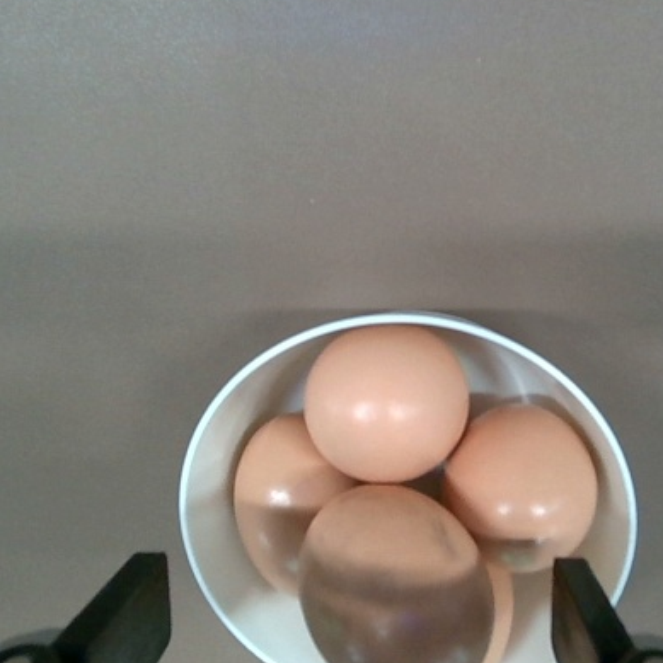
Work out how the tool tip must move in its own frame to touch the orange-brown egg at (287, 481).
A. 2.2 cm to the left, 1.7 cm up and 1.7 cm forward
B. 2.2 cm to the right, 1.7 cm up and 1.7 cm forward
A
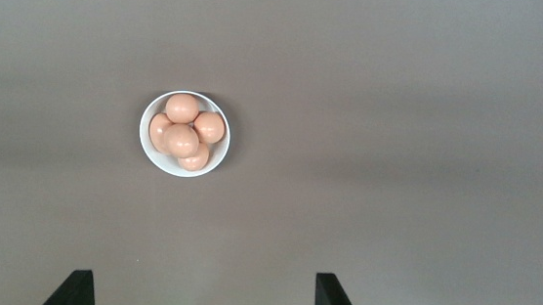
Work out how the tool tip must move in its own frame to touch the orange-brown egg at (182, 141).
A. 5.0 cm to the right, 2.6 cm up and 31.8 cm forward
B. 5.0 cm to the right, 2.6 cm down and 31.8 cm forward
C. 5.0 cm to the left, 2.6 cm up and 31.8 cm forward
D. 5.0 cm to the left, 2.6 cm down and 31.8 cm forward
C
